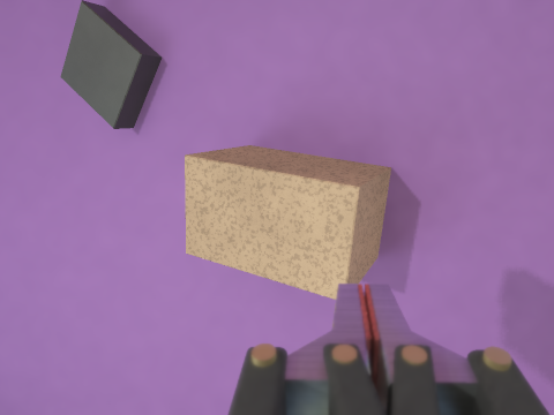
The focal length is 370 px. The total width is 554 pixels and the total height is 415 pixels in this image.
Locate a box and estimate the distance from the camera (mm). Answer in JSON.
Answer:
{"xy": [285, 214], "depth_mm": 212}

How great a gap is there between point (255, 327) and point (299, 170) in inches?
7.38

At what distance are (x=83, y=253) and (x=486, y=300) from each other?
41.9 centimetres

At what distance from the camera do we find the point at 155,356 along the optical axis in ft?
1.41

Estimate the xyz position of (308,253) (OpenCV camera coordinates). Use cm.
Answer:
(1.9, 2.6, 21.0)

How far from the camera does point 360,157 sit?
0.26 m

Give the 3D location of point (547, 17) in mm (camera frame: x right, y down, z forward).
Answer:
(147, -103, 188)

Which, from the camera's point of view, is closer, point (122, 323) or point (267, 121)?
point (267, 121)

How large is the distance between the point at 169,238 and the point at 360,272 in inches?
8.45

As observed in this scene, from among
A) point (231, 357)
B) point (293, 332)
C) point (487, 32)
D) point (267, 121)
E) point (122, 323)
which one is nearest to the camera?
point (487, 32)

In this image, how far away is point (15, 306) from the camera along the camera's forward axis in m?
0.56

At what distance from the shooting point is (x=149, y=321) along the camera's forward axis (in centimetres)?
42.0

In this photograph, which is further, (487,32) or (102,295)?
(102,295)

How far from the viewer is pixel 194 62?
12.21 inches

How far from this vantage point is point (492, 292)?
0.768 feet

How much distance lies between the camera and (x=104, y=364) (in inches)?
19.07

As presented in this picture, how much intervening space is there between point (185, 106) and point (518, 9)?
25.0 centimetres

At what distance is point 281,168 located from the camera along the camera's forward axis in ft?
0.71
